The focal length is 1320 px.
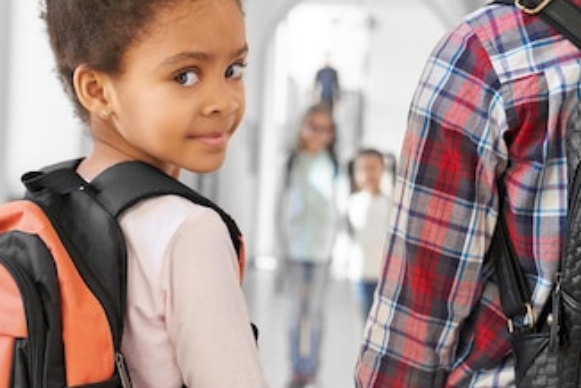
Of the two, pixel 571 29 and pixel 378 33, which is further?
pixel 378 33

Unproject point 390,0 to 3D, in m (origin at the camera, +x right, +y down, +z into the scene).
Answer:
(1.99, -3.83, 26.44)

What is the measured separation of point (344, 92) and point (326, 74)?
383cm

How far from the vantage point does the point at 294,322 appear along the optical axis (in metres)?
7.73

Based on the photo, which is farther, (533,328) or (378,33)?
(378,33)

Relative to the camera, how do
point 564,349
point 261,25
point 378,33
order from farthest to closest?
point 378,33
point 261,25
point 564,349

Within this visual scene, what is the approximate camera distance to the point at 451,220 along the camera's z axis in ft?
4.58

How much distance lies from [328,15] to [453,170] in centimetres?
2399

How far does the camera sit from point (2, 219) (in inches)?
56.9

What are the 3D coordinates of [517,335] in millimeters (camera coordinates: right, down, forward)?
(234, 145, 1360)

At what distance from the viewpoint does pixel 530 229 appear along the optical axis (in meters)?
1.39

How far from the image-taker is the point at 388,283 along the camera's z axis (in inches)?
57.8

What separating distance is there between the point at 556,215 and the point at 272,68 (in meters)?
21.1

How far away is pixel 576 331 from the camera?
124cm

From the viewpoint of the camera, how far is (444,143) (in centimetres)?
138

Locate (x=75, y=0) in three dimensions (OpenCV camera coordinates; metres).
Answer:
(-0.24, -0.22, 1.50)

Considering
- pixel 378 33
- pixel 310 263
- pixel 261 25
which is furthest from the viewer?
pixel 378 33

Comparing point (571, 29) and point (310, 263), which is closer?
point (571, 29)

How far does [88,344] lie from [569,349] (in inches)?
18.7

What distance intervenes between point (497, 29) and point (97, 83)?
0.46m

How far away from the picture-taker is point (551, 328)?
127 cm

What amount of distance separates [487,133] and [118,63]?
42 centimetres

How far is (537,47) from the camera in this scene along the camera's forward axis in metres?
1.34
